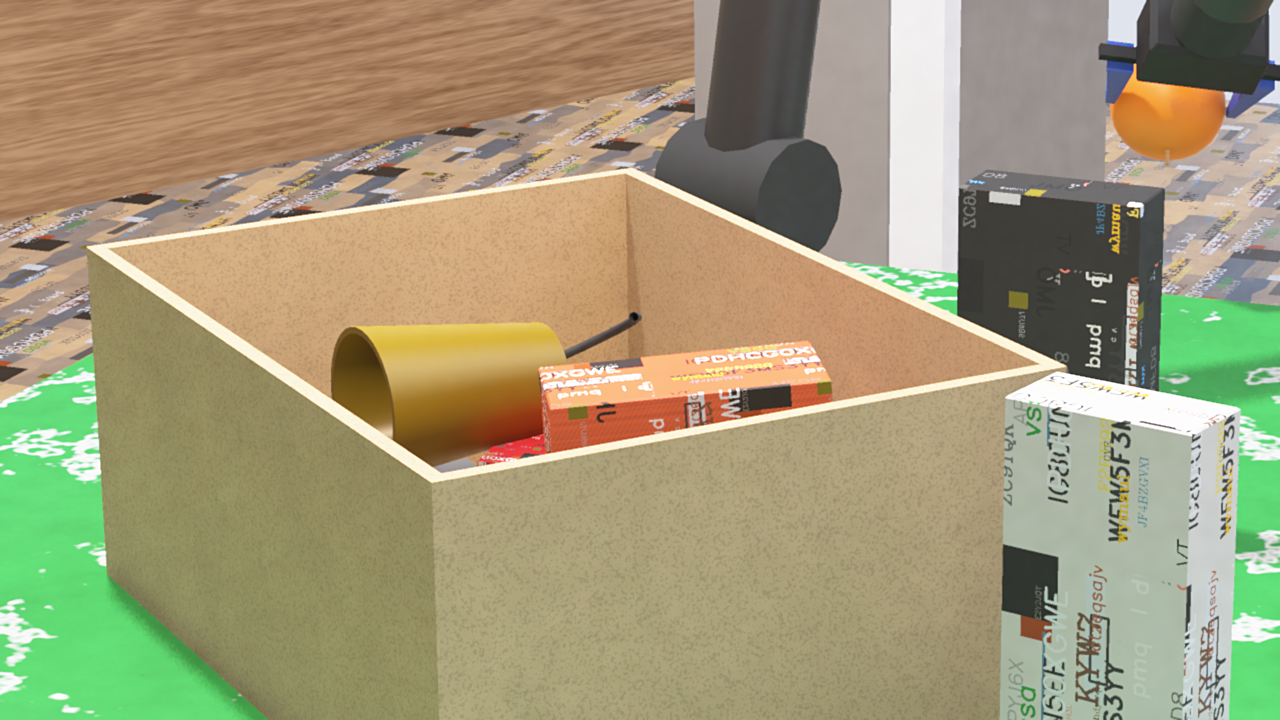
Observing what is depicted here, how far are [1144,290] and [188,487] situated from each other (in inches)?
19.12

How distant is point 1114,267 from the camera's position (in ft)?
5.850

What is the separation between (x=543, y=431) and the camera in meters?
1.684

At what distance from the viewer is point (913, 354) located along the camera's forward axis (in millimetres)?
1641

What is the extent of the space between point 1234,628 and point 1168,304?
54.2cm

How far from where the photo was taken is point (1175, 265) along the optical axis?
5099 mm

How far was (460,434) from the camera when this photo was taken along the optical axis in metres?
1.647

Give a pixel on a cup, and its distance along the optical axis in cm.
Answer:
(445, 384), 163.8 cm

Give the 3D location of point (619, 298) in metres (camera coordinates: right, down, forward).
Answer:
(-0.011, -0.032, 1.890)

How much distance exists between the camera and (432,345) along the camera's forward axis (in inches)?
64.77

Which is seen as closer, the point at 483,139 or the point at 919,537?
the point at 919,537

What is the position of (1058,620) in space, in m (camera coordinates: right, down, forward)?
(0.172, 0.107, 1.474)

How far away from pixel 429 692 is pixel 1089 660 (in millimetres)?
270

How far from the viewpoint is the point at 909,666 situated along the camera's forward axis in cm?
154.6

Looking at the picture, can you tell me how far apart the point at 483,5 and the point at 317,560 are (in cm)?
445.1

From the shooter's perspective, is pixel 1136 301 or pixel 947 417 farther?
pixel 1136 301

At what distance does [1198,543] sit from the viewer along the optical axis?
1434mm

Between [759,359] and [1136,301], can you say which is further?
[1136,301]
